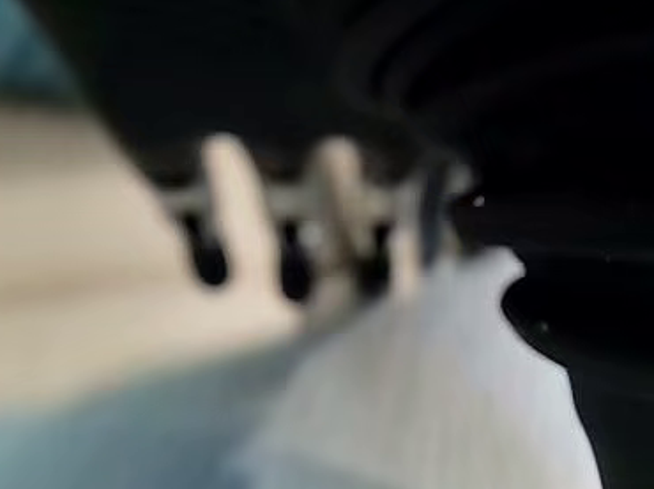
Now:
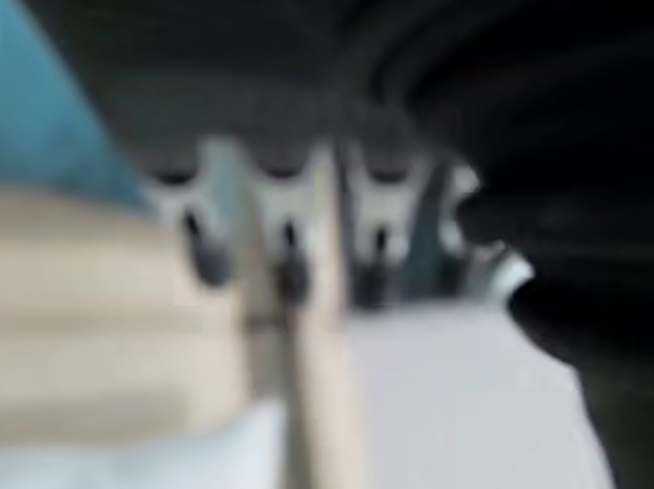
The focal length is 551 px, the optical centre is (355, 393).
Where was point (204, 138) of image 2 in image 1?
on the gripper
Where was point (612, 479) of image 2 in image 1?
on the gripper
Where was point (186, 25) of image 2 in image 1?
on the gripper
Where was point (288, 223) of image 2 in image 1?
on the gripper
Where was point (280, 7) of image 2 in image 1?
on the gripper
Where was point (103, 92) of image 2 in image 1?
on the gripper
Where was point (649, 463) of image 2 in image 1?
on the gripper
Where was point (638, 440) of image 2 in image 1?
on the gripper
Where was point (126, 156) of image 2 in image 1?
on the gripper
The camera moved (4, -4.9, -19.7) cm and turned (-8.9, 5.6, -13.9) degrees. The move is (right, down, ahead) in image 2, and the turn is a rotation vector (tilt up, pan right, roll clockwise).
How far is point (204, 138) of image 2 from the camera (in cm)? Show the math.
In image 1: it moves with the camera, so can't triangulate
Depth by eye ≈ 9.7 cm
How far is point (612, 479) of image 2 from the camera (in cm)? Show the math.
In image 1: it moves with the camera, so can't triangulate
Depth by eye ≈ 9.0 cm
